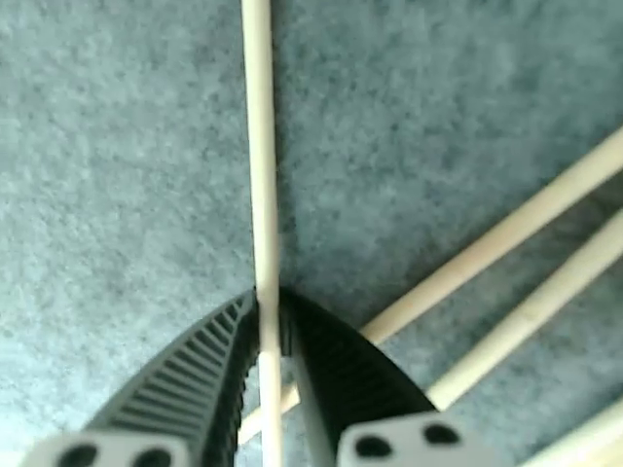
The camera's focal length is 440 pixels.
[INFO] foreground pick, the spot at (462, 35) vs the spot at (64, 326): the spot at (462, 35)
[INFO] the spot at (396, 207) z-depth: 4 inches
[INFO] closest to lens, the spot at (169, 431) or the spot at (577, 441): the spot at (169, 431)
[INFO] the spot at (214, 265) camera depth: 4 inches
